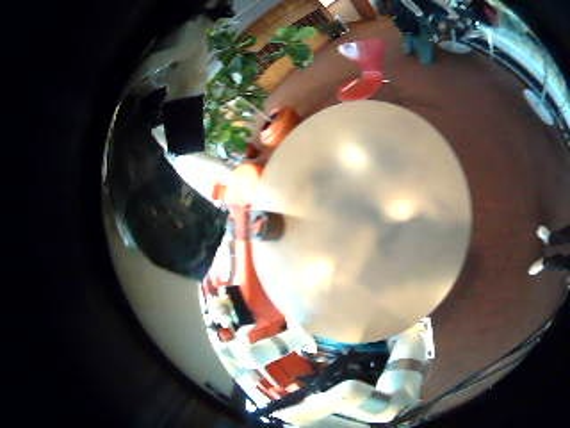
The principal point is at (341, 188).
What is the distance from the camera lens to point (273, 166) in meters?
0.647

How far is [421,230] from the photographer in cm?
26.2

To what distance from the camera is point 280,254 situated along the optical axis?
455mm

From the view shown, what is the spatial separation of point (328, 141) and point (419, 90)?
148.7cm

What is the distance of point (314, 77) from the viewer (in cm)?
257.1

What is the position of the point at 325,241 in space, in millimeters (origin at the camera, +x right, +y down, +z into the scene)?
(-51, 156, 375)

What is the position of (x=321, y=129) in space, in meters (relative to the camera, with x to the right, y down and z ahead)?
(-0.088, -0.250, 0.532)

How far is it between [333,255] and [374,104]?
519 millimetres

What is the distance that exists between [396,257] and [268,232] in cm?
40.7

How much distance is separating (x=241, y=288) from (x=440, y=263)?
4.650 ft

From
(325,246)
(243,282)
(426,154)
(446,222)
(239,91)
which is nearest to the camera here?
(446,222)

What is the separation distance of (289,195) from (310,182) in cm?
11.6

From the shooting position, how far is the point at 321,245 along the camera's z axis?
1.238 ft

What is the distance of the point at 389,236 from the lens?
294mm

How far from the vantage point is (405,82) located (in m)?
1.293

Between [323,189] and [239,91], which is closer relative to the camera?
[323,189]

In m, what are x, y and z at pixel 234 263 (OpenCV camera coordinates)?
(-1.740, 1.198, 1.582)

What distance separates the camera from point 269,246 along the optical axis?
1.630ft

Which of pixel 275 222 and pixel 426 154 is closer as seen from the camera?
pixel 426 154

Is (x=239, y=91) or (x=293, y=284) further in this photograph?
(x=239, y=91)

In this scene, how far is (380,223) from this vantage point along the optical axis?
0.314m

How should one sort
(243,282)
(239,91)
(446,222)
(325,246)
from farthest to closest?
(239,91), (243,282), (325,246), (446,222)

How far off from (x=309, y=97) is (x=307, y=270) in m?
2.858
